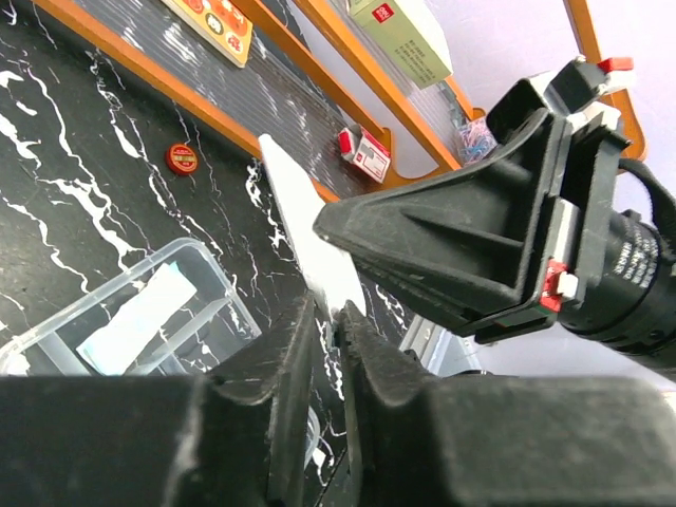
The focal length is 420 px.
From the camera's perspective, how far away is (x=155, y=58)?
1.124 ft

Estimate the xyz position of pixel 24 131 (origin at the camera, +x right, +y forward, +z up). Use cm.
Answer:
(-19.2, 25.7, 7.8)

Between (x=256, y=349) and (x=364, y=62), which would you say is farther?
(x=364, y=62)

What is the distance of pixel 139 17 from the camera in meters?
0.344

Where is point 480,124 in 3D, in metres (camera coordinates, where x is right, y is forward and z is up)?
(0.161, 0.443, 0.142)

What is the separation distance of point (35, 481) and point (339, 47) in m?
0.301

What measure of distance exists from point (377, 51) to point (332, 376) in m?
0.305

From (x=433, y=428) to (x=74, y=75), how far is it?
1.156ft

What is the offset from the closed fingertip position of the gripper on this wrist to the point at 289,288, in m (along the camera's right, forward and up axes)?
(-0.038, 0.261, -0.013)

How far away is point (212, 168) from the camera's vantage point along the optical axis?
37.2 centimetres

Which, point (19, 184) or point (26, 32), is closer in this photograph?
point (19, 184)

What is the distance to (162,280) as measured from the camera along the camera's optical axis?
30.1cm

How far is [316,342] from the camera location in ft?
1.374

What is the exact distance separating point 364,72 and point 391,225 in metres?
0.189

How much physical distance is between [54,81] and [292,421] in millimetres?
306

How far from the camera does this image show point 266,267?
0.393 meters

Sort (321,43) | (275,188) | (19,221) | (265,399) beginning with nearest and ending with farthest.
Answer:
(265,399), (275,188), (19,221), (321,43)

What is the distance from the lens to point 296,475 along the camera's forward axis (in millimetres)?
97

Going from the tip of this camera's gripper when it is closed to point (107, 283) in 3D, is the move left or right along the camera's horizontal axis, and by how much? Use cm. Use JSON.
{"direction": "left", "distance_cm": 14.2}

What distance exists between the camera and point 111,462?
0.030 meters

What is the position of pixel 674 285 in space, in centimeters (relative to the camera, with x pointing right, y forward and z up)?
(14.5, 17.2, -1.2)

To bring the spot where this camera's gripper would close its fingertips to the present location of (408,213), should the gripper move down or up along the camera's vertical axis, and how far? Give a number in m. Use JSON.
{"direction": "up", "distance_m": 0.035}

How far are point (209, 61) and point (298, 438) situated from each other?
39.5cm

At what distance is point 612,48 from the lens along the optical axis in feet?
1.542

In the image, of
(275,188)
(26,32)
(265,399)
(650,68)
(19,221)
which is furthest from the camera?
(650,68)

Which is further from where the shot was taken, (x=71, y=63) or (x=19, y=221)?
(x=71, y=63)

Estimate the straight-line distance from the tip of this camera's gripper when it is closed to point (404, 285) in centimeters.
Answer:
4.0
